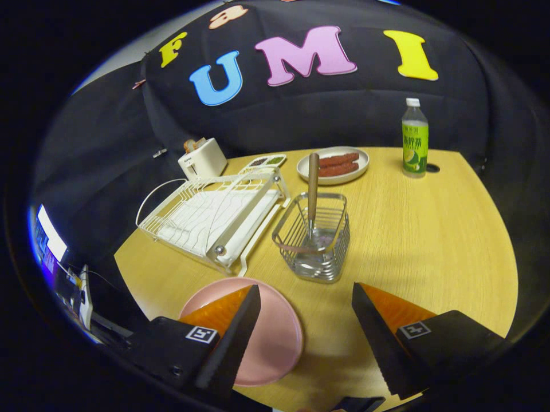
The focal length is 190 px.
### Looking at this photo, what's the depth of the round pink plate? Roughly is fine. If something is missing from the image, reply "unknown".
0.18 m

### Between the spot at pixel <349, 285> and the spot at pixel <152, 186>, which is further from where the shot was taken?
The spot at pixel <152, 186>

